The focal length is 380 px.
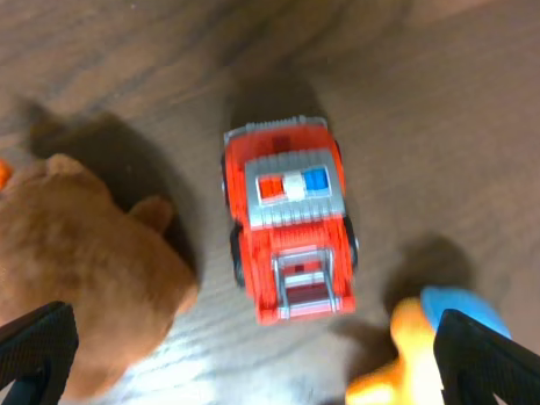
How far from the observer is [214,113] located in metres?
0.22

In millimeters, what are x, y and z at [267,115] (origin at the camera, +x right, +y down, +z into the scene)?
(-2, -50, 217)

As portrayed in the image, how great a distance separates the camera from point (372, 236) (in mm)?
225

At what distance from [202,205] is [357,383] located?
132 millimetres

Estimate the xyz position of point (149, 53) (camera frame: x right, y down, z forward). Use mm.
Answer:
(-69, -85, 211)

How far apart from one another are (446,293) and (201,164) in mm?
152

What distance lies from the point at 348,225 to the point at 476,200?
10.8 cm

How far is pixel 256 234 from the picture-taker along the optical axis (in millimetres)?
159

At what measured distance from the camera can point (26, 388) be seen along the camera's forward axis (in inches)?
3.18

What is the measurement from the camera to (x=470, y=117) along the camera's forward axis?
0.734 ft

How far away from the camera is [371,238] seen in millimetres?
225

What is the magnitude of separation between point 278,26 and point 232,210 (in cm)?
11.6

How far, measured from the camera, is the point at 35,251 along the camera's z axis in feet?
0.48

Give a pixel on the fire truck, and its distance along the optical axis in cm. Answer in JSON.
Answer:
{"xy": [290, 218], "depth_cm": 15.4}

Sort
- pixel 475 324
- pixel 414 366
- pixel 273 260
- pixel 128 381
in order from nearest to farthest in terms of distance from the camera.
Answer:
pixel 475 324
pixel 273 260
pixel 414 366
pixel 128 381

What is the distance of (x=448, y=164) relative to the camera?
0.23m

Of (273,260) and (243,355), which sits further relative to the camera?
(243,355)

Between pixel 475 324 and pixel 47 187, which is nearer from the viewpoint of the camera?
pixel 475 324
